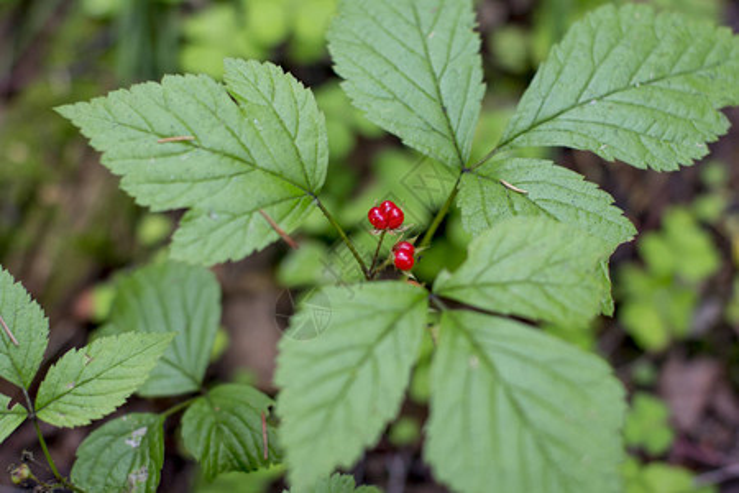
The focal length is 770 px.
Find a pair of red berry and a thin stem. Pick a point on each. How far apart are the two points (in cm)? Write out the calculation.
Pair of red berry: at (393, 222), depth ≈ 19.0 cm
Thin stem: at (344, 237), depth ≈ 18.3 cm
Difference in the image plane ≈ 1.2 cm
Depth difference = 19.0 - 18.3 = 0.7 cm
Straight-line distance = √(difference in the image plane² + depth difference²) = √(1.2² + 0.7²) = 1.4 cm
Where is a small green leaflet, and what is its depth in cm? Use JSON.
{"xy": [214, 155], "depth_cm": 18.2}
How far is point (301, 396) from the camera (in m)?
0.156
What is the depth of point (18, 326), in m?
0.187
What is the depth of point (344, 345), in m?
0.160
